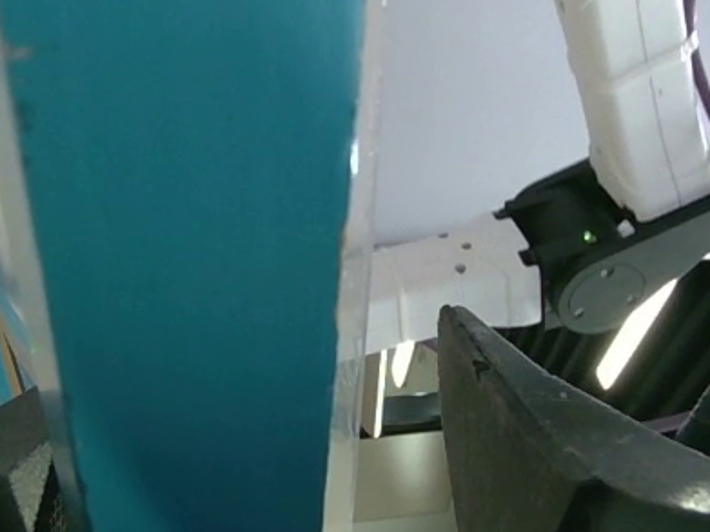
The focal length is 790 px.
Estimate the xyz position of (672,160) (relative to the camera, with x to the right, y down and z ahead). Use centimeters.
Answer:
(18.1, -6.1, 45.7)

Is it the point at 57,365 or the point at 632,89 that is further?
the point at 632,89

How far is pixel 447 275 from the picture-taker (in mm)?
502

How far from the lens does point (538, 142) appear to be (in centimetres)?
87.3

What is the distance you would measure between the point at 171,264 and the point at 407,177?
2.707 feet

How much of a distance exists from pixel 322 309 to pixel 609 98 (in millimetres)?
393

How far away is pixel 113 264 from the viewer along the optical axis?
5.8 cm

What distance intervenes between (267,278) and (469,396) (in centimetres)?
6.2

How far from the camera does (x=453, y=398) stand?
13.3 cm

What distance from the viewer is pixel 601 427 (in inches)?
3.56

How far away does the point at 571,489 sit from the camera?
3.01 inches

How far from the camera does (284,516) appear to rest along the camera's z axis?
7.7 centimetres

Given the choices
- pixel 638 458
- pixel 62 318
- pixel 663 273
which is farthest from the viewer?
pixel 663 273

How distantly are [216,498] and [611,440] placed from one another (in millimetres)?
42

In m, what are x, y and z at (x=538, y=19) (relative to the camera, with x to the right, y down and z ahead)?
(0.176, -0.239, 0.756)

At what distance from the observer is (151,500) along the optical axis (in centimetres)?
7.1

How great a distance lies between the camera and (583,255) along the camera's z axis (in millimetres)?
493

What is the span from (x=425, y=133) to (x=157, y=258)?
2.596 ft

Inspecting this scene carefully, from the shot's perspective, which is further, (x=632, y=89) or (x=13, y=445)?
(x=632, y=89)

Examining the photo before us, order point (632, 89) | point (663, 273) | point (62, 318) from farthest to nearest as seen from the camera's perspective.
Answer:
point (663, 273) → point (632, 89) → point (62, 318)

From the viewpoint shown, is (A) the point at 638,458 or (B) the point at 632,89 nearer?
(A) the point at 638,458

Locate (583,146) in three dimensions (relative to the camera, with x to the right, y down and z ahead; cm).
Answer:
(25.5, -13.5, 89.1)

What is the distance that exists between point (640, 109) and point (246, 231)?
0.409 m
